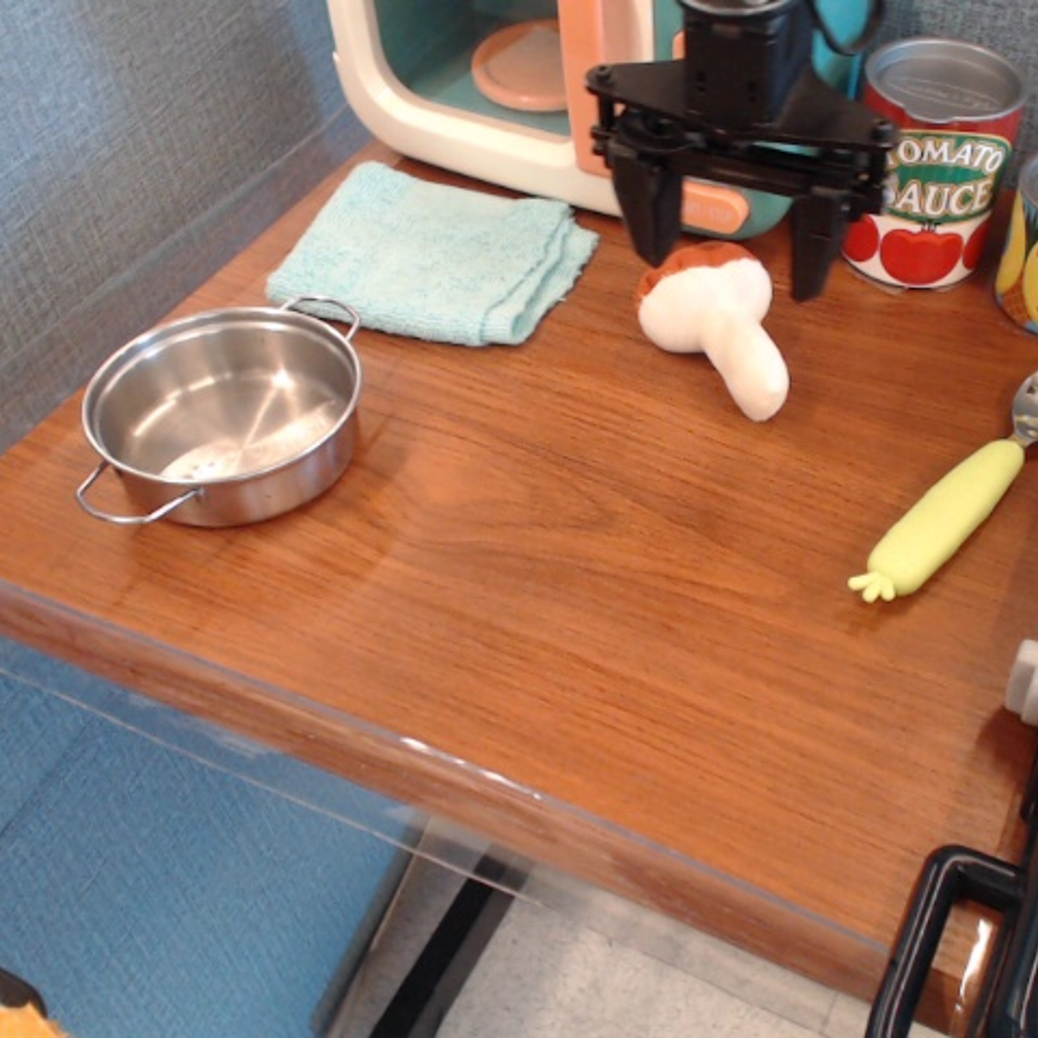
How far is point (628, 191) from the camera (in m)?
0.436
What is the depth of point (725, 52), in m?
0.383
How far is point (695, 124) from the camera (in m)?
0.407
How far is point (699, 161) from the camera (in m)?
0.427
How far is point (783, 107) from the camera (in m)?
0.408
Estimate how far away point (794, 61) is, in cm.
40.5
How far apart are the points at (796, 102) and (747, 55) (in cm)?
3.4
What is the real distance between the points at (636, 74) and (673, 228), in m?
0.063
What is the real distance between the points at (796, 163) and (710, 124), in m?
0.033
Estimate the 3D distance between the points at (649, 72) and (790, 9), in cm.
6.7
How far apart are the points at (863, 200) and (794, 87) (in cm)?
4.1
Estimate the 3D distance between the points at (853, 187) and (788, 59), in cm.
4.4
